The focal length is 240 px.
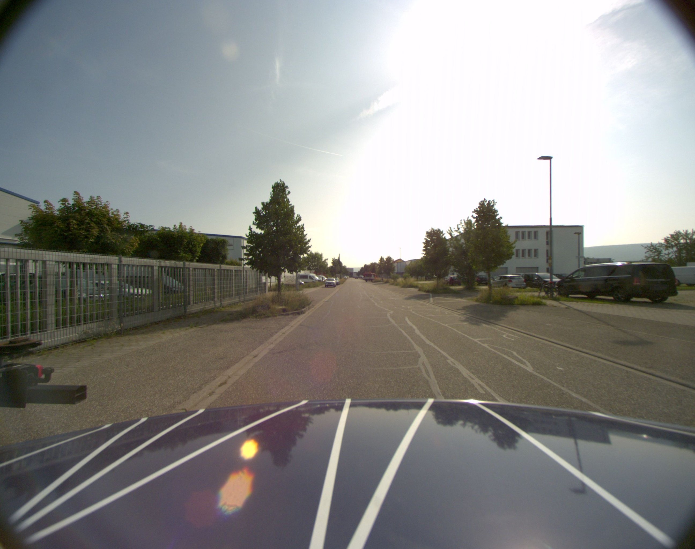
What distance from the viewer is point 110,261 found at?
7354mm

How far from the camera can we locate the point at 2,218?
634 inches

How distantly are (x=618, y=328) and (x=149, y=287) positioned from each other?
1405cm

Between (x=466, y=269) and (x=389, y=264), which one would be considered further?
(x=389, y=264)

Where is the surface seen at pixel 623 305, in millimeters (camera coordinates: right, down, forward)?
(12576, 1307, 11173)

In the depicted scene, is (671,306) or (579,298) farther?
(579,298)

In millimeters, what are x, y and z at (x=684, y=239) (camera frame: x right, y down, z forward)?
(59002, -6594, 42830)

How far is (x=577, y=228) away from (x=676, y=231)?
20.9 metres

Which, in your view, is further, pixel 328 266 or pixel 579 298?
pixel 328 266

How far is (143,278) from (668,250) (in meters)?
76.2

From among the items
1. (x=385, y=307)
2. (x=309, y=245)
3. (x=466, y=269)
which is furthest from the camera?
(x=466, y=269)

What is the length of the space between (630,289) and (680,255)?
196 ft

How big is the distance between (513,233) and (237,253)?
147 ft

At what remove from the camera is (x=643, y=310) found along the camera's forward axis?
9.83 meters

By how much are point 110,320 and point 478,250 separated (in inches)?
620

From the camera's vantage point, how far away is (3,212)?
16096mm

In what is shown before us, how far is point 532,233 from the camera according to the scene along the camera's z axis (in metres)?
41.4

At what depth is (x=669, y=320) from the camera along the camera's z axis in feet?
25.5

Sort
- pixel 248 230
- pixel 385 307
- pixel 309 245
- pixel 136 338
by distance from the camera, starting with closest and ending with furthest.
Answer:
1. pixel 136 338
2. pixel 248 230
3. pixel 309 245
4. pixel 385 307

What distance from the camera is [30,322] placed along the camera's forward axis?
5.18 metres

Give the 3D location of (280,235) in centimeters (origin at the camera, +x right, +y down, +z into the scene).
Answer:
(-317, -194, 1132)

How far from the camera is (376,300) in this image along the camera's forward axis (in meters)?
16.6

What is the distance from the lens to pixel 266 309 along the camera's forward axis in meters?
9.32
